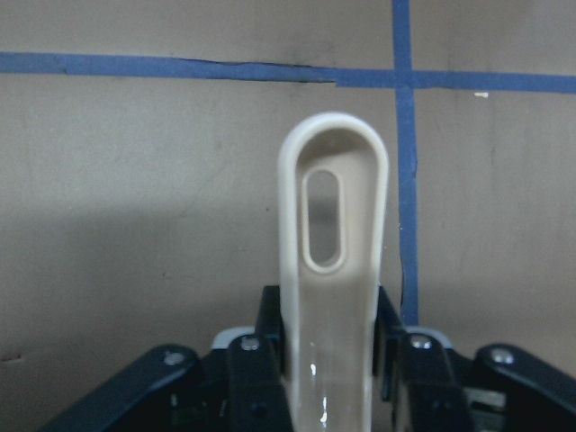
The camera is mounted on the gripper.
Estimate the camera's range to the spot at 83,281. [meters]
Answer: Maybe 0.202 meters.
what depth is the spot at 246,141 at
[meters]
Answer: I'd estimate 0.216 meters.
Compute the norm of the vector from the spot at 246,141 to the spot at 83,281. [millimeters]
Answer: My estimate is 106 millimeters.
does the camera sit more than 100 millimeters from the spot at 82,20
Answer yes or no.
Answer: yes
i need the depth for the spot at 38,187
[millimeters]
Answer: Around 204 millimeters.
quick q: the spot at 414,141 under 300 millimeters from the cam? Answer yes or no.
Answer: yes
